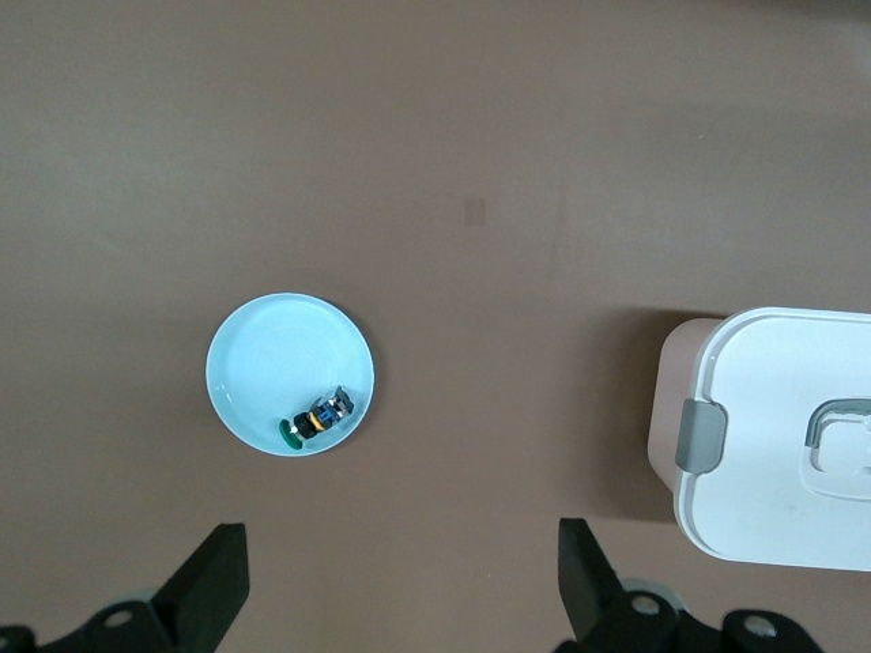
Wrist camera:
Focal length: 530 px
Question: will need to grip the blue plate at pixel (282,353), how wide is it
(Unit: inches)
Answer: ~7.3 inches.

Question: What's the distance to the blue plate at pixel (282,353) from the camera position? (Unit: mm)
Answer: ~593 millimetres.

